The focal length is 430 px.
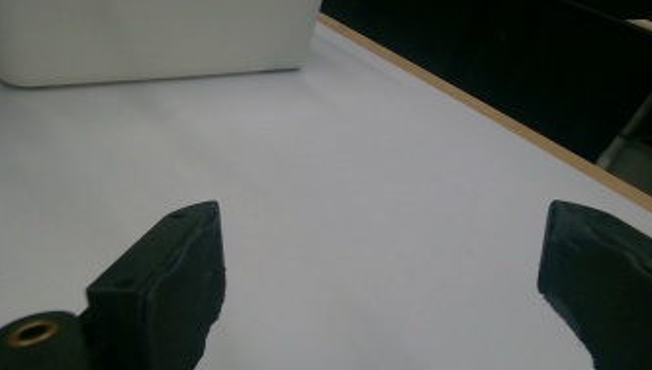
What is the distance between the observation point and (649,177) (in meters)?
1.484

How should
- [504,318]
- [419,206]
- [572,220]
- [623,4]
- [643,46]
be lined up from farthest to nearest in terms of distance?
[623,4] > [643,46] > [419,206] > [504,318] > [572,220]

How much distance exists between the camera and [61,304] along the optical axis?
184 mm

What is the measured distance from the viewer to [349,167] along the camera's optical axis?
12.84 inches

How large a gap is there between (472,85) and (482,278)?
4.933 feet

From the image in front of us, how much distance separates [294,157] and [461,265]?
0.461ft

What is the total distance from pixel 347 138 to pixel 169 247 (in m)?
0.295

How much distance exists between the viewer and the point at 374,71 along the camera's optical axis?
512 mm

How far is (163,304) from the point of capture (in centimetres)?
6.7

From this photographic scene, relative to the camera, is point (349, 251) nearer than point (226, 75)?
Yes

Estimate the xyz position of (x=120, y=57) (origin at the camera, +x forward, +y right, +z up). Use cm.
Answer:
(33.1, -15.5, 9.6)

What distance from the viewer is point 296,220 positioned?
0.262 metres

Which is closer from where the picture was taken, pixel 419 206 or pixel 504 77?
pixel 419 206

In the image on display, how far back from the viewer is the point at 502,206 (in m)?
0.331

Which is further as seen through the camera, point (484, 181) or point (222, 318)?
point (484, 181)

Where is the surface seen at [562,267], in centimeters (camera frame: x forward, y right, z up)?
(8.7, 5.0, -1.7)

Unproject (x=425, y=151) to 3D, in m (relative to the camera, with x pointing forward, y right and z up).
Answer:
(0.376, 0.089, 0.029)

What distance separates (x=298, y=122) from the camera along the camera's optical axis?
1.196 feet

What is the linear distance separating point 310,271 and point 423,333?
0.068 meters

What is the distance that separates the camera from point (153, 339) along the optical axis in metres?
0.064

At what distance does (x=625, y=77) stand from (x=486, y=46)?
1.732 ft

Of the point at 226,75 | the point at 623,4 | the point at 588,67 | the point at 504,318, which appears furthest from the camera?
the point at 588,67

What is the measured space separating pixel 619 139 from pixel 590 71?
1.029ft
